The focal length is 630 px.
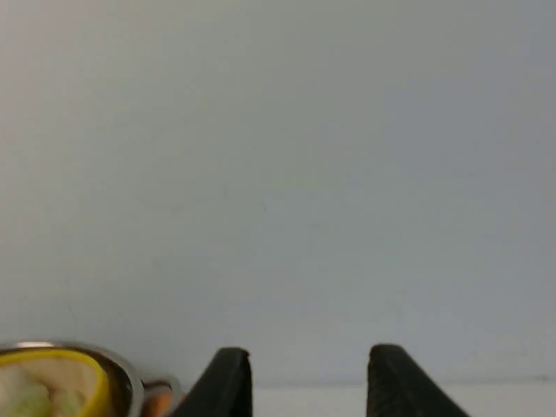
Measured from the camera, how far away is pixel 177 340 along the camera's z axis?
63.4cm

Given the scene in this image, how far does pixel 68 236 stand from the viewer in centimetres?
61.1

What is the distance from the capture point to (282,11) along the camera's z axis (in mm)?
523

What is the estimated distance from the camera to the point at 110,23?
1.780ft

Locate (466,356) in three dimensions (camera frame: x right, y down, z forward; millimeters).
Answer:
(181, 142, 600)

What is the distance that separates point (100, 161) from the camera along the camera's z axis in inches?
22.96

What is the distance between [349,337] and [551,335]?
0.613ft

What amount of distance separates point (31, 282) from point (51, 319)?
0.04m

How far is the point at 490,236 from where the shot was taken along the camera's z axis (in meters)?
0.56

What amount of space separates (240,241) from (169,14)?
0.21 m

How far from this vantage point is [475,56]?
20.29 inches

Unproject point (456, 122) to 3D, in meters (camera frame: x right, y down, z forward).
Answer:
(0.151, -0.072, 0.535)

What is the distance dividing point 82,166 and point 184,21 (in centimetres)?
16.4

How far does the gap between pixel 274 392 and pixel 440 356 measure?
0.17 metres

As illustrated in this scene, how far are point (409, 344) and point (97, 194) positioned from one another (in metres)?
0.33

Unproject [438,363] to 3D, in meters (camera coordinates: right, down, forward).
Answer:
(0.156, 0.150, 0.607)

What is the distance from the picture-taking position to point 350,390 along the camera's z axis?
626 mm

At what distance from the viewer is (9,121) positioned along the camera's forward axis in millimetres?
581
